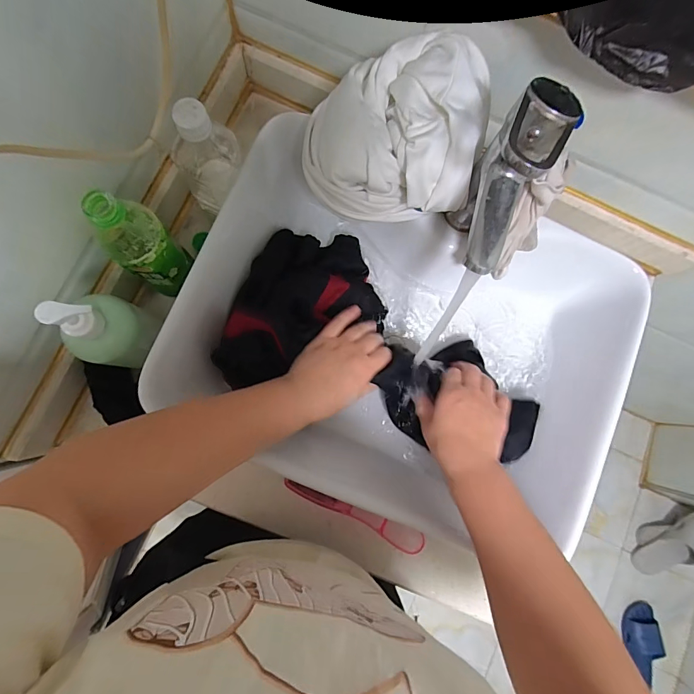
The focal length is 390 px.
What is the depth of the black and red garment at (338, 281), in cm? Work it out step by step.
Opposite edges: (228, 312), (538, 407)
Actual size: about 38.3 cm
Apparent size = sqrt((538 - 228)^2 + (407 - 312)^2) = 324 px
Depth = focal length * actual size / apparent size = 390 * 38.3 / 324 = 46.1 cm
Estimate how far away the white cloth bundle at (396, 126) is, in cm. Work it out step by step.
Opposite edges: (402, 39), (402, 221)
Actual size: about 17.6 cm
Apparent size = 221 - 39 = 182 px
Depth = focal length * actual size / apparent size = 390 * 17.6 / 182 = 37.7 cm
